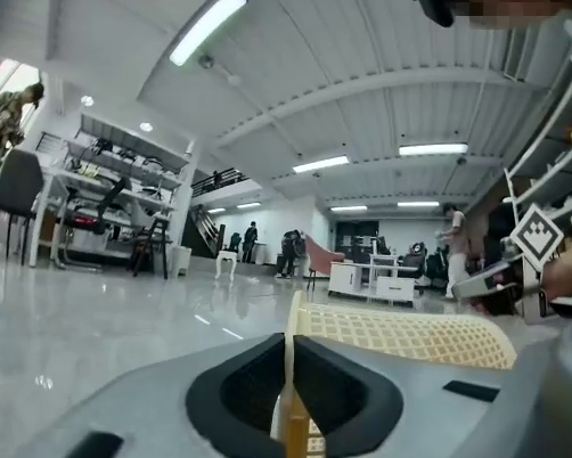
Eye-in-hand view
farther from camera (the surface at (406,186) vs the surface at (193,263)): surface at (406,186)
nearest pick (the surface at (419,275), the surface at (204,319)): surface at (204,319)
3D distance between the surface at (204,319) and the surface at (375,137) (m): 3.78
